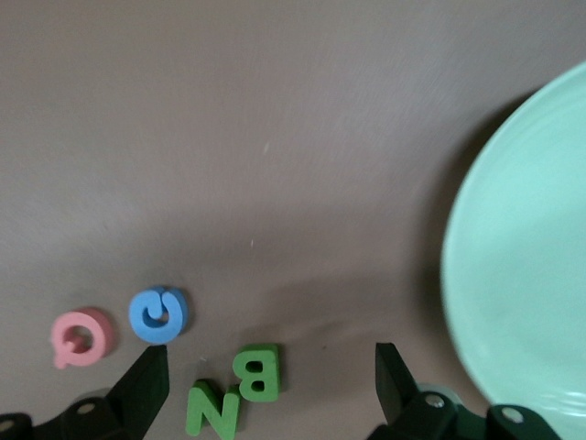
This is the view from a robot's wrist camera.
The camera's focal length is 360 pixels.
The plate located at <514, 254> to the right of the gripper? Return a boolean. -> True
With respect to the green letter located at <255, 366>, does the plate located at <514, 254> appear down or up in the frame? -> Up
Lateral avoidance of the green letter: which direction should the gripper move? -> Right
